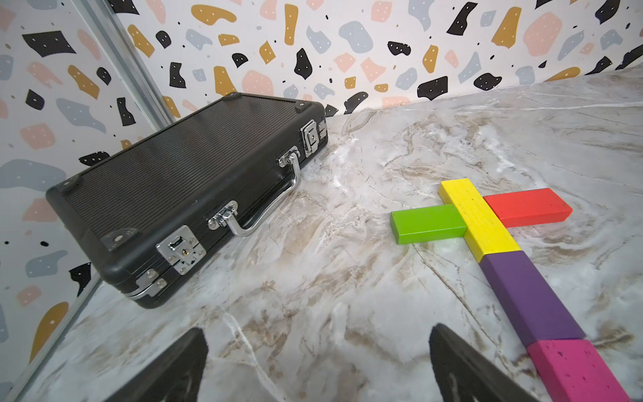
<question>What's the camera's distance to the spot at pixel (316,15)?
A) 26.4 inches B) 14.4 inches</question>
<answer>B) 14.4 inches</answer>
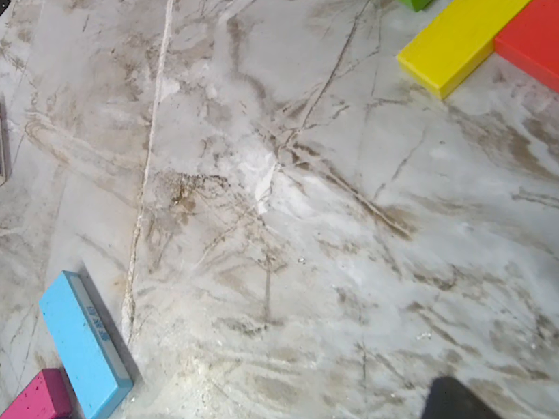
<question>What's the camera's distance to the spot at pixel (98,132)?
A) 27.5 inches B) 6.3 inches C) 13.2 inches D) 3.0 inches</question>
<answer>C) 13.2 inches</answer>
